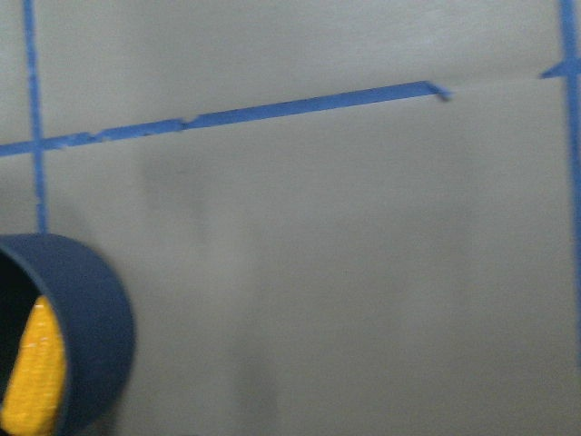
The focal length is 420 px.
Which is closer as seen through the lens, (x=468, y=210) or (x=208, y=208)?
(x=468, y=210)

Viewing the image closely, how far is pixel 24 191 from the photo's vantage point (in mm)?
346

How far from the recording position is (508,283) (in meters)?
0.284

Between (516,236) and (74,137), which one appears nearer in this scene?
(516,236)

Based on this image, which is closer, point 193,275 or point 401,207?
point 401,207

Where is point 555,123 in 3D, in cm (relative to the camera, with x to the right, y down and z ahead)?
(17.5, -6.2, 27.9)

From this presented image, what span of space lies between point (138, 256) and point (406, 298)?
205mm

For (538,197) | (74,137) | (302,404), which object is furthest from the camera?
(74,137)

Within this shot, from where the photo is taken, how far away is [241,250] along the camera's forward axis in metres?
0.316

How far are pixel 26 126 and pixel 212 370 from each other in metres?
0.249

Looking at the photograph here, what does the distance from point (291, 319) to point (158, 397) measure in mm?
124

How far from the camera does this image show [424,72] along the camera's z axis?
0.958 feet

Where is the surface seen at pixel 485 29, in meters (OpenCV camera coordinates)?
(0.132, -0.128, 0.286)

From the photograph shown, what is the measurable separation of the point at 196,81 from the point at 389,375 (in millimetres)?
259

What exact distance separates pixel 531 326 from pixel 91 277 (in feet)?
1.000

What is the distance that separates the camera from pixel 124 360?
1.034ft

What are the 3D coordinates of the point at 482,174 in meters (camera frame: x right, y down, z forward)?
(0.130, -0.029, 0.286)

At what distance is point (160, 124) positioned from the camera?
325 mm

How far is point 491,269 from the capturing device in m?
0.286

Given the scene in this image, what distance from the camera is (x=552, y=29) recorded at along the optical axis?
0.914 ft

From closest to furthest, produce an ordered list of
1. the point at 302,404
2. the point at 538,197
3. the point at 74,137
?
the point at 538,197 → the point at 302,404 → the point at 74,137

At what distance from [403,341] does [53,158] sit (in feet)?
1.010

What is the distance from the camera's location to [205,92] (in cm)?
31.9
